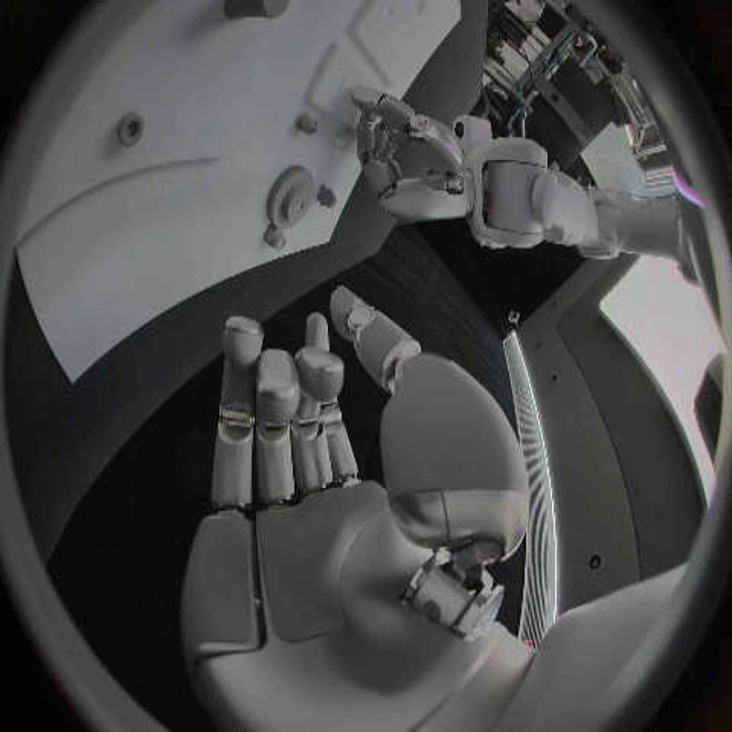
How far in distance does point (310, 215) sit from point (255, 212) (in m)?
0.110

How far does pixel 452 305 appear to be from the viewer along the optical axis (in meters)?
1.705

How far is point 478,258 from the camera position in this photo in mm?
1652

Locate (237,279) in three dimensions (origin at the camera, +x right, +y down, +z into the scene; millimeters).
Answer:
(-158, -88, 228)

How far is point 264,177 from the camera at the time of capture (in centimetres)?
15.3

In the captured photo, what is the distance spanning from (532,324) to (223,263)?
2604mm

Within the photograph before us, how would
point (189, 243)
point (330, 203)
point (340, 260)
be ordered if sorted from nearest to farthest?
point (189, 243)
point (330, 203)
point (340, 260)

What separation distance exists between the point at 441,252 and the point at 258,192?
6.482 ft

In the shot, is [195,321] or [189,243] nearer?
[189,243]

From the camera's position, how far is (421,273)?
1603 mm

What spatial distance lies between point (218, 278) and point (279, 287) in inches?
6.11

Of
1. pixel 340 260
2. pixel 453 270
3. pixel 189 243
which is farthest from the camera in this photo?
pixel 453 270

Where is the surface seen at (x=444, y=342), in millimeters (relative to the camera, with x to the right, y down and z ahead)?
(660, -144, 1516)

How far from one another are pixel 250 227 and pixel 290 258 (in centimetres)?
13.0

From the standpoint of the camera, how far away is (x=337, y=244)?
16.92 inches

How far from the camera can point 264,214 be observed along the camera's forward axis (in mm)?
185

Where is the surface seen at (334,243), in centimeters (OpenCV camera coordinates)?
(-5.4, -21.1, 41.1)

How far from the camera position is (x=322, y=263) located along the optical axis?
1.392ft

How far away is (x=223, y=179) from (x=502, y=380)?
2361 millimetres

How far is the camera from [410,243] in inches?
65.04

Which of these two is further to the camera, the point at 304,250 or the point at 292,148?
the point at 304,250

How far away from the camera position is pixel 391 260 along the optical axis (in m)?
1.471

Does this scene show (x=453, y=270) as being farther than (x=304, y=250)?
Yes
